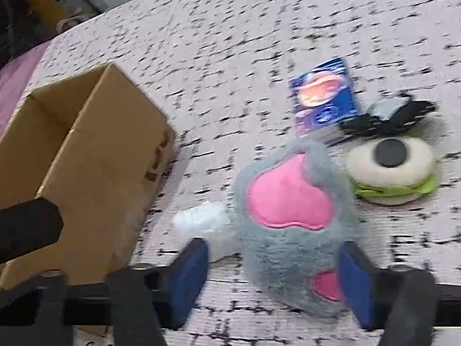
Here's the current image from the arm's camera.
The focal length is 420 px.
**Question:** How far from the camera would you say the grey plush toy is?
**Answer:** 8.7 inches

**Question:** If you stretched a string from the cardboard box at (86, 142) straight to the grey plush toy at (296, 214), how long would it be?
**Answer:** 6.7 inches

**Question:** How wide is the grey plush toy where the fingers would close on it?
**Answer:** 2.6 inches

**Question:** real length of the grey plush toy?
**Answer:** 3.9 inches

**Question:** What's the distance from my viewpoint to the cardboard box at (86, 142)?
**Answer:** 11.5 inches

